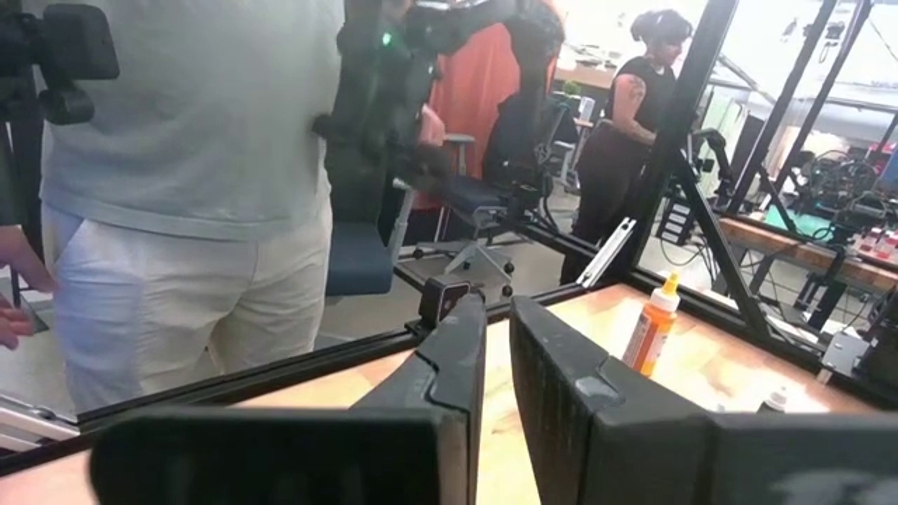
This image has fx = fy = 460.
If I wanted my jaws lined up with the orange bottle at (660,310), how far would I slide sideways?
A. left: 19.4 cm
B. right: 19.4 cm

B

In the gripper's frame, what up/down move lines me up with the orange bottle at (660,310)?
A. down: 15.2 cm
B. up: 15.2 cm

A

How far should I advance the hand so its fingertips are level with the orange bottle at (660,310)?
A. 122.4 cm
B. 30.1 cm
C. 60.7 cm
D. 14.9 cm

B

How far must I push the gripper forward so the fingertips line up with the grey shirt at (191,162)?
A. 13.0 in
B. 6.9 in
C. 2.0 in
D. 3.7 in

A

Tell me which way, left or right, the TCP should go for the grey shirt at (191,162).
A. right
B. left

B

